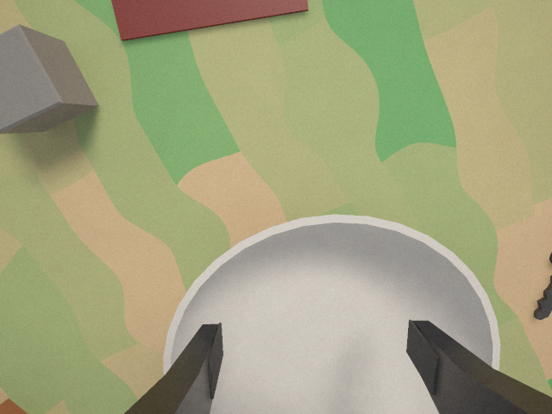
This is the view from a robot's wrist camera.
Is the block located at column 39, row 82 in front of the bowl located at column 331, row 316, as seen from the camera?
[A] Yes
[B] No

A

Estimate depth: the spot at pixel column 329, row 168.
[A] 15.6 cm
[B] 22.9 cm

A

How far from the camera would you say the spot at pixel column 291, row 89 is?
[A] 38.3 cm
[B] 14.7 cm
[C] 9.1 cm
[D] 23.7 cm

B

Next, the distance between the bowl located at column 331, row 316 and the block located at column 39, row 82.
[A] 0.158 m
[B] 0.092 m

A

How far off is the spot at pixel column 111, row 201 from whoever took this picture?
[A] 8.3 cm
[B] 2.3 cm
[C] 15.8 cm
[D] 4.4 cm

C

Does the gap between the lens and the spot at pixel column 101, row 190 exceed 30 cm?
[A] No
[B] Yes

A

